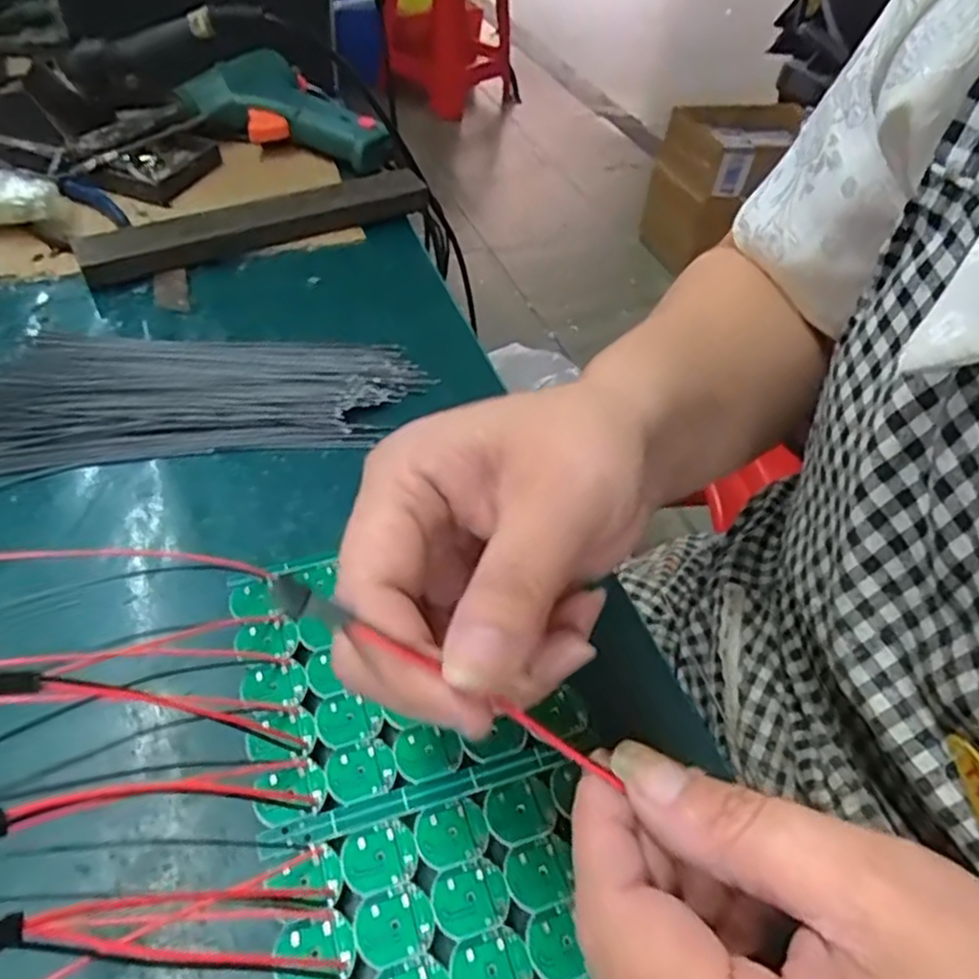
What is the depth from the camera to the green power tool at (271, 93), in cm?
50.4
